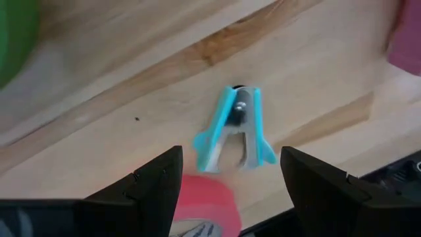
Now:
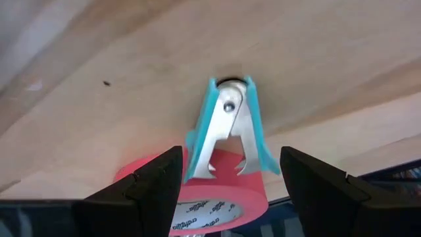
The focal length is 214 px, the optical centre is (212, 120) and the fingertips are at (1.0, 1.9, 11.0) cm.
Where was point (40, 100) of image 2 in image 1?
[82, 127]
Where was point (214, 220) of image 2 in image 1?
out of view
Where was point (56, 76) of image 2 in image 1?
[101, 112]
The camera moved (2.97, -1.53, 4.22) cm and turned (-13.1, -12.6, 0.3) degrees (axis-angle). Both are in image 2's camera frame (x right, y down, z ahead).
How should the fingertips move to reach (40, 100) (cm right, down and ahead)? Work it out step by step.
Match in image 1: (82, 127)
Lens distortion: small
Without the rotation = (82, 127) rotated by (13.1, 12.6, -0.3) degrees = (138, 80)
Parallax in x = 138 - 40 = 98 px
Pixels from centre = 138 - 212 = -74 px
Depth = (focal length × move right - pixels from centre × move ahead) / parallax = (214 × 2.97 - (-74) × 4.22) / 98 = (635.58 - (-312.28)) / 98 = 947.86 / 98 = 9.7 cm
Right of the camera = (x - centre x) × depth / focal length = (40 - 212) × 9.7 / 214 = -7.8 cm
Down from the camera = (y - centre y) × depth / focal length = (100 - 120) × 9.7 / 214 = -0.9 cm
Offset = (right, down, depth) - fingertips = (-7.8, -0.9, 9.7) - (1.0, 1.9, 11.0) = (-8.8, -2.8, -1.3) cm
Between the fingers? no
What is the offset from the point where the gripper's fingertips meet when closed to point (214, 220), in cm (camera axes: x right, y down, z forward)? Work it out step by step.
Match in image 1: out of view, so can't triangulate
Depth by eye ≈ 19.2 cm
Right of the camera = (x - centre x) × depth / focal length = (214 - 212) × 19.2 / 214 = 0.2 cm
Down from the camera = (y - centre y) × depth / focal length = (220 - 120) × 19.2 / 214 = 9.0 cm
Offset = (right, down, depth) - fingertips = (0.2, 9.0, 19.2) - (1.0, 1.9, 11.0) = (-0.8, 7.1, 8.2) cm
Between the fingers? no
